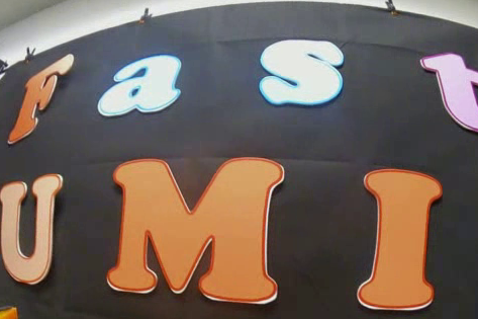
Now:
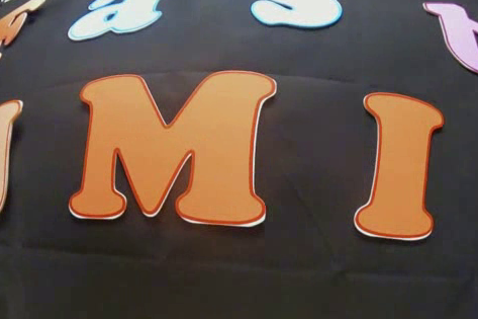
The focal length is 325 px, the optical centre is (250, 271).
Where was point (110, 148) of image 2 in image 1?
[142, 230]
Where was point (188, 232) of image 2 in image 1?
[210, 307]
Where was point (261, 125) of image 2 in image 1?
[271, 211]
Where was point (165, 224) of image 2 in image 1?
[190, 300]
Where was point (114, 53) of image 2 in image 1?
[141, 133]
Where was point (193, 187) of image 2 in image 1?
[214, 269]
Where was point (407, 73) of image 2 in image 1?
[406, 144]
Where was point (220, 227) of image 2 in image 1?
[238, 304]
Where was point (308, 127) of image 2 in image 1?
[314, 209]
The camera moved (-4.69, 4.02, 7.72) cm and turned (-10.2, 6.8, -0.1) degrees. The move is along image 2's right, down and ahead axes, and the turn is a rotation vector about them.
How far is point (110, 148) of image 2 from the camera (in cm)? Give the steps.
In image 1: (142, 230)
Lens distortion: too large to triangulate
Estimated depth ≈ 50.3 cm
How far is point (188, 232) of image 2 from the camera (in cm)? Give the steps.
In image 1: (210, 307)
Lens distortion: too large to triangulate
Estimated depth ≈ 54.1 cm
